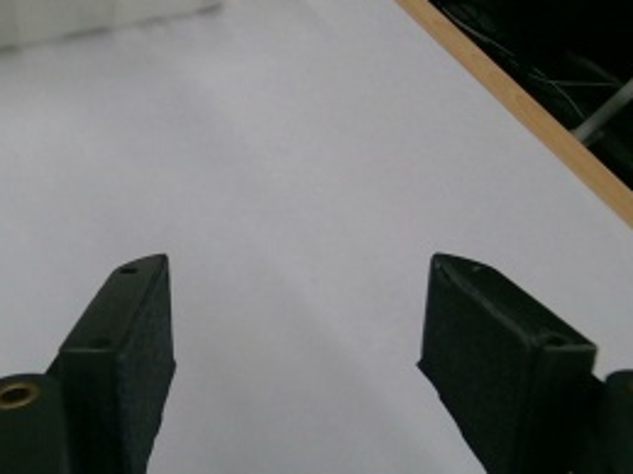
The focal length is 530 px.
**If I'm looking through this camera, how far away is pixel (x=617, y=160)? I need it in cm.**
166.5 centimeters, roughly.

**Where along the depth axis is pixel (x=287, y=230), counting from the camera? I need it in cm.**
Maybe 25.4 centimeters.

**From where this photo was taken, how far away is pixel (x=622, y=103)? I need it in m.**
Estimated at 1.505 meters.

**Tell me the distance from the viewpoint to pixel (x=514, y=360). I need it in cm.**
Its depth is about 7.6 centimeters.

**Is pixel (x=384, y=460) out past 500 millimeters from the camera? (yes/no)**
No

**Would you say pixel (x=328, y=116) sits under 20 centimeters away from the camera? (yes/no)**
No

